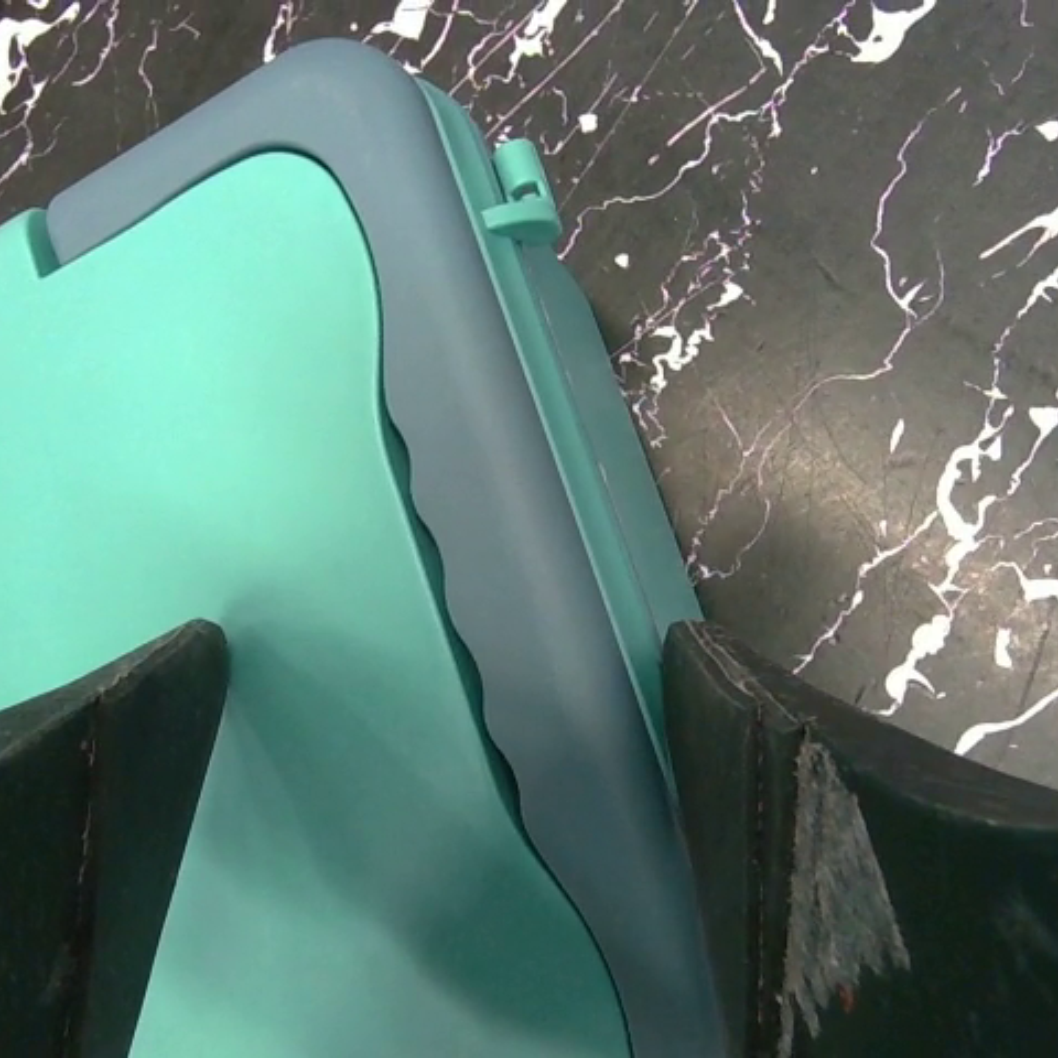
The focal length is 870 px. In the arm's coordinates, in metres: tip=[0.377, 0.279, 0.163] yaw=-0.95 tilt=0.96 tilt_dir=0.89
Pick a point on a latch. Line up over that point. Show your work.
Latch: pixel (527, 219)
Where the gripper would land: (441, 634)
Offset right in the image ≈ 0.015 m
Offset up in the image ≈ 0.071 m
Image right, in the arm's axes = (cos(yaw), sin(yaw)) = (cos(-0.95), sin(-0.95)) = (0.582, -0.813)
Image up, in the arm's axes = (-sin(yaw), cos(yaw)) = (0.813, 0.582)
Move = offset right × image right + offset up × image up = 0.015 × (0.582, -0.813) + 0.071 × (0.813, 0.582) = (0.066, 0.029) m
Goal = tip + move = (0.377, 0.279) + (0.066, 0.029) = (0.443, 0.308) m
Distance to move = √(0.066² + 0.029²) = 0.072 m
Lined up already (within 0.02 m)? 0.072 ≥ 0.02, so no
